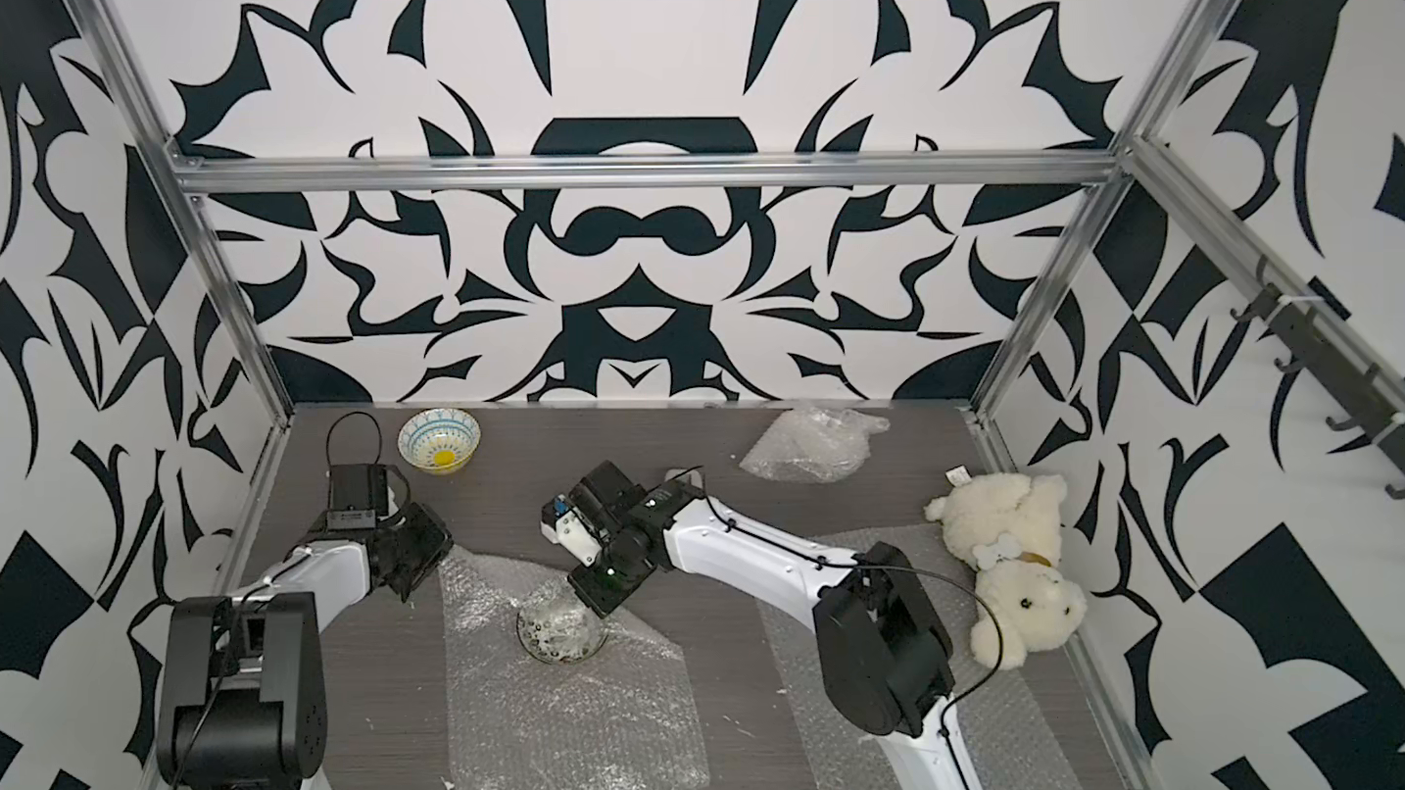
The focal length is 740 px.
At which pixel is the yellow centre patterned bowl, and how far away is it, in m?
(441, 440), 1.160 m
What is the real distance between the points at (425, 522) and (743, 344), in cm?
59.4
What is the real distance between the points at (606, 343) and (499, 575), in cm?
42.3
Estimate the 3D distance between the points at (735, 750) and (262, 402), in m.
0.917
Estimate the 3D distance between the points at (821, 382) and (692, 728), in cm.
64.0
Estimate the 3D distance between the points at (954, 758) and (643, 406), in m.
0.775
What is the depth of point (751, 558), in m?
0.638
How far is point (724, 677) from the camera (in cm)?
92.8
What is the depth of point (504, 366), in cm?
121.5
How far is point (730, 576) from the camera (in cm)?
65.8
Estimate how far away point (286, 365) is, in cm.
120.6
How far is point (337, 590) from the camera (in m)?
0.644
